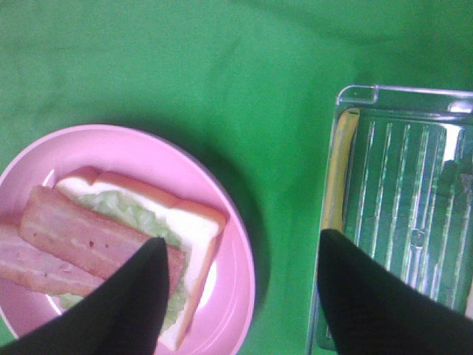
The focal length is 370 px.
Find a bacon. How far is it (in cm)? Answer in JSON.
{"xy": [77, 234], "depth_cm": 26.8}
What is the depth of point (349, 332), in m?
0.10
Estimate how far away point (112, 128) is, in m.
0.26
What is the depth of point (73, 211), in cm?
26.8
